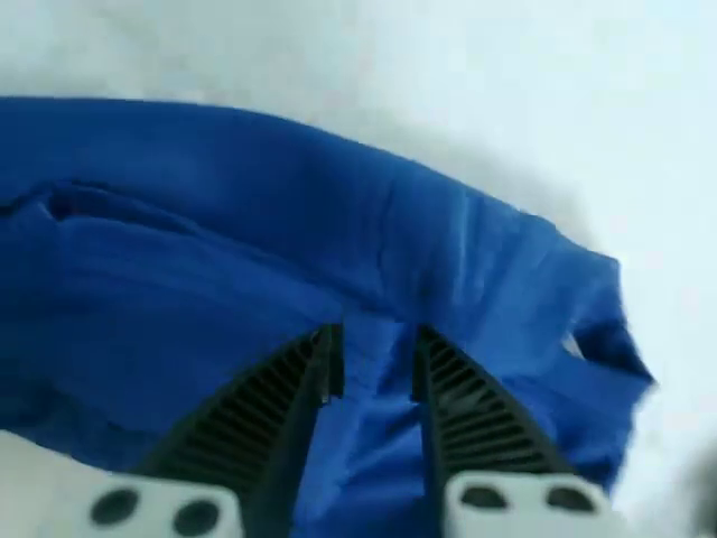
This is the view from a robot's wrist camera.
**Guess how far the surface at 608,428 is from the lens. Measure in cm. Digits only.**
15.8

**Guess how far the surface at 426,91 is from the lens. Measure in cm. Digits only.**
15.2

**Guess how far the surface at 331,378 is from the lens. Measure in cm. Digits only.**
12.4

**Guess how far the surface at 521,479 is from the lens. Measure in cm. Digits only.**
7.8

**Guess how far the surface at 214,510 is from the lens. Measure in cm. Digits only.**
7.3

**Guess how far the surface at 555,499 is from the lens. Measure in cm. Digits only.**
7.5

